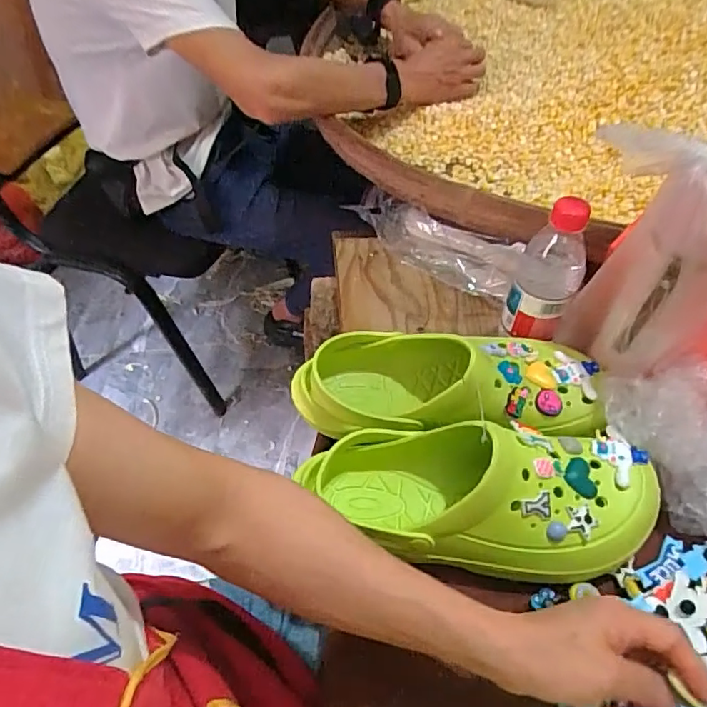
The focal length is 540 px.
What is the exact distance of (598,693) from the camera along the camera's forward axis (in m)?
0.297

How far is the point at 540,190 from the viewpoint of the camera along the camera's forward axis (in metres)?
0.719

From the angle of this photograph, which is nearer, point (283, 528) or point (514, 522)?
point (283, 528)

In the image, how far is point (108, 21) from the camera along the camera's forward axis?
79.4 centimetres

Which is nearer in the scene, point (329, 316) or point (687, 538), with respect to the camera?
point (687, 538)

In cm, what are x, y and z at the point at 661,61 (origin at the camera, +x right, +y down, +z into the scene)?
(47.7, -45.2, 83.1)

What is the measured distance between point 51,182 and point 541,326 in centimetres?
208.2

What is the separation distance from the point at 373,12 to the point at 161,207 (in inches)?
22.07

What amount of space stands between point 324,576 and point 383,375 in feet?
0.831

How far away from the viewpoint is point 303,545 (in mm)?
328

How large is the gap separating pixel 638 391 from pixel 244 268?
1493 millimetres

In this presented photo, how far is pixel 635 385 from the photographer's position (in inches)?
18.05

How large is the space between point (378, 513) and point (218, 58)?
617 mm

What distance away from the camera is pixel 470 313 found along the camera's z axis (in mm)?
647

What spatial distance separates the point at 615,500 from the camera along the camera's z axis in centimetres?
42.4

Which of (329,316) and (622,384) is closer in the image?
(622,384)

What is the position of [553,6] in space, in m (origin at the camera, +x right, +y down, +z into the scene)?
(0.381, -0.659, 1.020)

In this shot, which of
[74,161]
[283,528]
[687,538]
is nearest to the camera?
[283,528]

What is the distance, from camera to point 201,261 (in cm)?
109.2

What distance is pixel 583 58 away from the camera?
898mm

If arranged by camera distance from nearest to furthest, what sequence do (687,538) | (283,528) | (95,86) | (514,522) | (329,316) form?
(283,528)
(514,522)
(687,538)
(329,316)
(95,86)

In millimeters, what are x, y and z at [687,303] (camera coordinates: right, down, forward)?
(269, -41, 433)

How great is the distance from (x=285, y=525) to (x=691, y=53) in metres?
0.946
